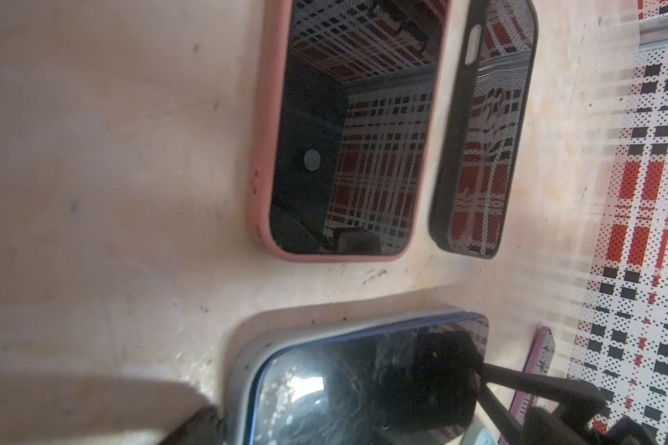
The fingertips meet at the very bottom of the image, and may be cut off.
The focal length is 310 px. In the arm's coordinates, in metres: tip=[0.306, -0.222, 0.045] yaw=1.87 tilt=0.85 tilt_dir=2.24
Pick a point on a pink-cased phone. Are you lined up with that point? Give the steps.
Pink-cased phone: pixel (276, 58)
Spot straight below the gripper: (315, 392)
Gap right in the picture ≈ -0.011 m
Gap up in the picture ≈ 0.099 m
Picture right, in the arm's axes = (cos(yaw), sin(yaw)) = (cos(1.87), sin(1.87)) = (-0.295, 0.956)
Picture up, in the arm's axes = (-sin(yaw), cos(yaw)) = (-0.956, -0.295)
Move = gap right × picture right + gap up × picture up = -0.011 × (-0.295, 0.956) + 0.099 × (-0.956, -0.295) = (-0.091, -0.040) m
New position = tip + move = (0.306, -0.222) + (-0.091, -0.040) = (0.215, -0.262) m
Distance to move = √((-0.091)² + (-0.040)²) = 0.099 m
Lined up (within 0.02 m)? 0.099 ≥ 0.02, so no
